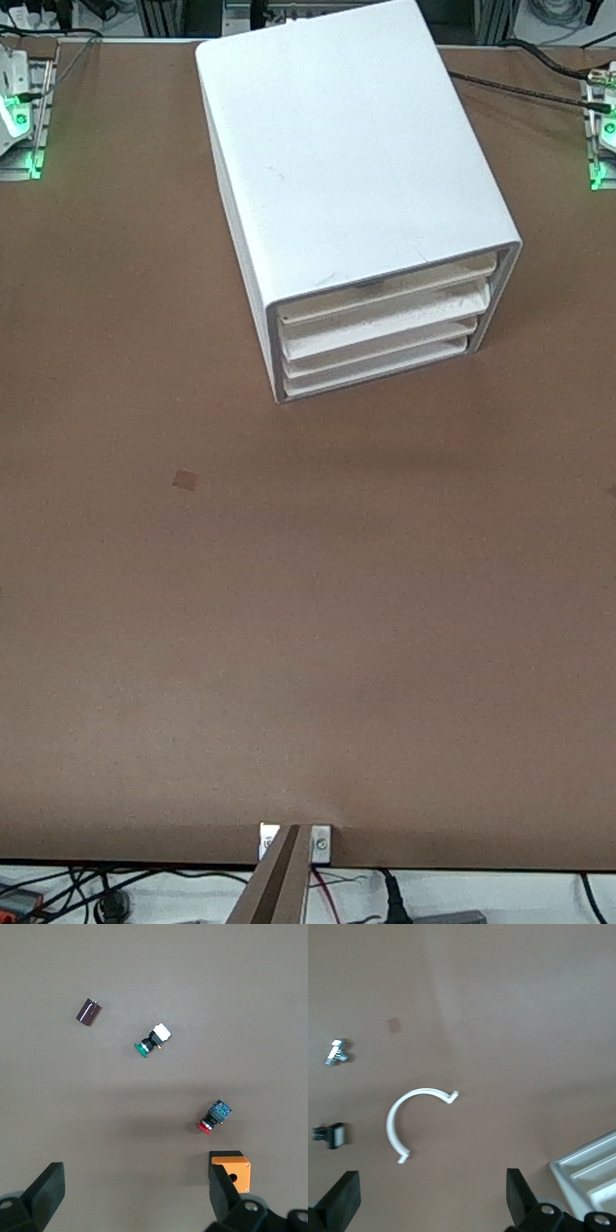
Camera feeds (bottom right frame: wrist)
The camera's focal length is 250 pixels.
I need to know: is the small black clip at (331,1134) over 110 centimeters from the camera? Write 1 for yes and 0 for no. 0
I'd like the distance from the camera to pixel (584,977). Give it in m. 0.530 meters.
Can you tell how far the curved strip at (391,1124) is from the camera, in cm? 52.9 centimeters.
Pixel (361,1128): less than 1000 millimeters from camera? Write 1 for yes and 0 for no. 1
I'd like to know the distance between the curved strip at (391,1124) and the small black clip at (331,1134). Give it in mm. 124 millimeters.
